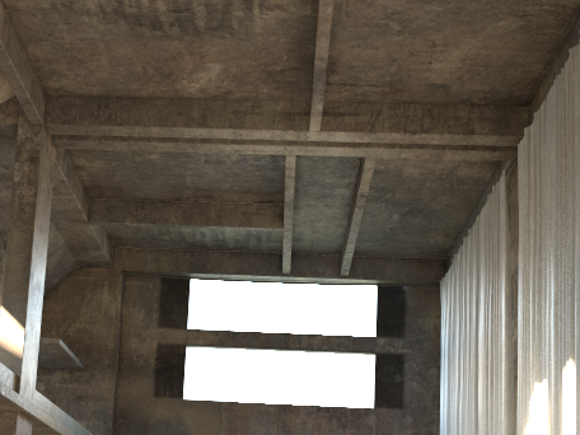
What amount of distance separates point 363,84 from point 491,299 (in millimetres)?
4765

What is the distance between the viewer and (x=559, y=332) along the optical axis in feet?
50.5

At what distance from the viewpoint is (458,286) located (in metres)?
24.5

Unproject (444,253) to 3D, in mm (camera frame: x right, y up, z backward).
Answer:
(3711, -914, -27628)

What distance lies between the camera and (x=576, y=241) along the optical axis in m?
14.9

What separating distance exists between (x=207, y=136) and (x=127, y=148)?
161 centimetres

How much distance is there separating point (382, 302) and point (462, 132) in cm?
951

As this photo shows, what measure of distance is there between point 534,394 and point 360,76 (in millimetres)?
5735

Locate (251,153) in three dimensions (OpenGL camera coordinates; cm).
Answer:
(-70, 112, -2019)

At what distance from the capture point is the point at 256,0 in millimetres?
16184

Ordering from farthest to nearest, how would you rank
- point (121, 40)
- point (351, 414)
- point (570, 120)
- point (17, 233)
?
point (351, 414) → point (17, 233) → point (121, 40) → point (570, 120)

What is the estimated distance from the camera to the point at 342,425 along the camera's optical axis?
27063 mm

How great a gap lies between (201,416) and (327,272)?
472 cm

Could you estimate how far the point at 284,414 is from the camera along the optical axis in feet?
89.0

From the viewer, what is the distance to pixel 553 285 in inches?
621

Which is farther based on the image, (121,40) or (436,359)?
(436,359)

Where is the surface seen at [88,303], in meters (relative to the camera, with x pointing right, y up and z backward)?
(-5.03, -2.13, -27.59)

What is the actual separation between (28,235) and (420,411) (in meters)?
12.3

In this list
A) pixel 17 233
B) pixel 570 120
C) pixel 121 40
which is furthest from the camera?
pixel 17 233

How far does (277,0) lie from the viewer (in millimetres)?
16176

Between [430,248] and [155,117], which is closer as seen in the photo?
[155,117]

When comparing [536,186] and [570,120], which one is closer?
[570,120]

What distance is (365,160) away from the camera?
20434 millimetres
